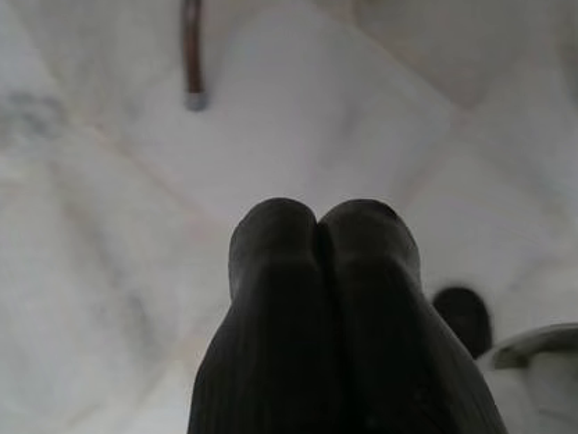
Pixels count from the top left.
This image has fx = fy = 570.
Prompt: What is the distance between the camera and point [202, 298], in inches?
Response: 25.7 inches

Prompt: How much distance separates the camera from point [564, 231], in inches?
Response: 23.7 inches

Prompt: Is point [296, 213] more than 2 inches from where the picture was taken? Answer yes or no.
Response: yes

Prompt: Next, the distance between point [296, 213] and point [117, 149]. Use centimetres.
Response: 61.7 centimetres

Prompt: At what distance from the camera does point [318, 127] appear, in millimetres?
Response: 641 millimetres

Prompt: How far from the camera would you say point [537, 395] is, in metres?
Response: 0.278 metres

